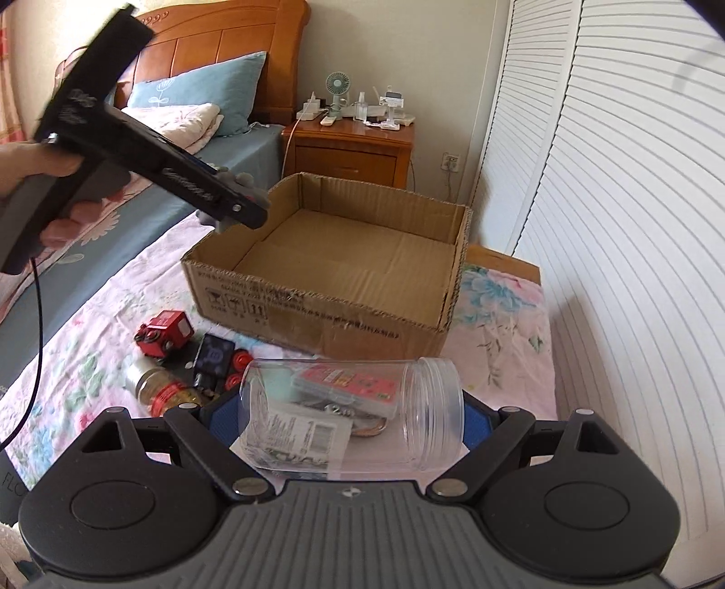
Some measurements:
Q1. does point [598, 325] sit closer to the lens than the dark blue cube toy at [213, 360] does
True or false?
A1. false

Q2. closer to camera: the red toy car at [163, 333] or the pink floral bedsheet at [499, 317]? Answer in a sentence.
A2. Between the red toy car at [163, 333] and the pink floral bedsheet at [499, 317], the lens is nearest to the red toy car.

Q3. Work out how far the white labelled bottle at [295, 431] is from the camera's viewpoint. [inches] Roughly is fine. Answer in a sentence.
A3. The range from the camera to the white labelled bottle at [295, 431] is 4 inches.

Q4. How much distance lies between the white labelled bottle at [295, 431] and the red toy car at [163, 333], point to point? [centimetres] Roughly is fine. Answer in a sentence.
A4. The distance of the white labelled bottle at [295, 431] from the red toy car at [163, 333] is about 25 centimetres.

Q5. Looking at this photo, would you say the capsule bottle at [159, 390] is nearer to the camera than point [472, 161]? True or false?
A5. true

